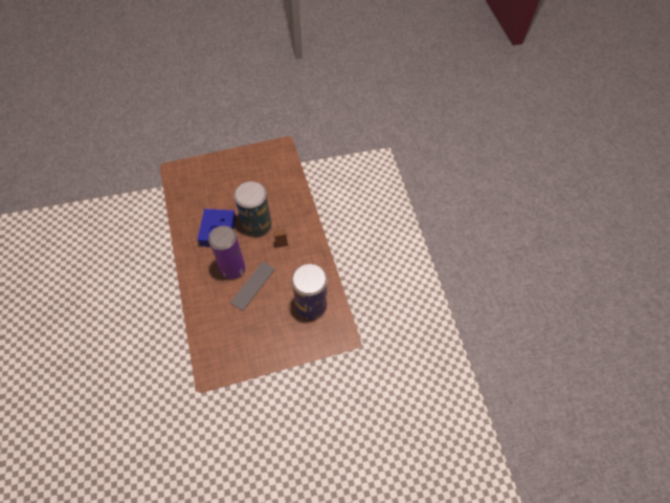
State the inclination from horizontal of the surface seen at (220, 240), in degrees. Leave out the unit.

1

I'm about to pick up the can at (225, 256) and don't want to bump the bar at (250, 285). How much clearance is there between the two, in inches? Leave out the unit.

0.7

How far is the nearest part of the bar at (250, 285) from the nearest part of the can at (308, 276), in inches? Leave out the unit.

3.1

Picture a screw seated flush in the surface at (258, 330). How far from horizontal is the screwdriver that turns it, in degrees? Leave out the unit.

90

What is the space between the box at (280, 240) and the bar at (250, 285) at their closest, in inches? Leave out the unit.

1.7

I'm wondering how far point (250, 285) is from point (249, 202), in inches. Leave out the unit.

6.9

